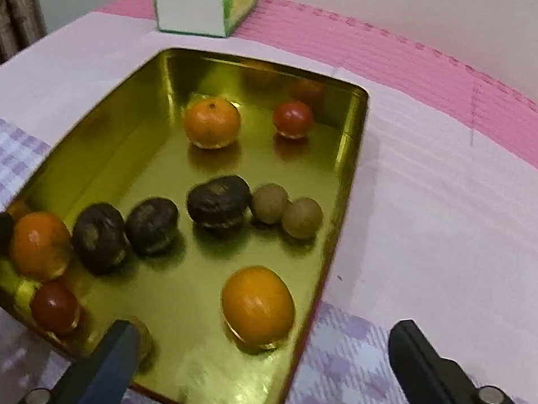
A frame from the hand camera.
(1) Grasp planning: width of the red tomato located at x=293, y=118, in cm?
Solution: 3.0 cm.
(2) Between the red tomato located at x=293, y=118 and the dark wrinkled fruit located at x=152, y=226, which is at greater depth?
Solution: The red tomato.
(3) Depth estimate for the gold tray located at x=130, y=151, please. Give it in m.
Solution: 0.249 m.
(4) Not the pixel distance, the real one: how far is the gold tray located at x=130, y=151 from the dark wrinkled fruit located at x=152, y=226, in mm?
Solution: 90 mm.
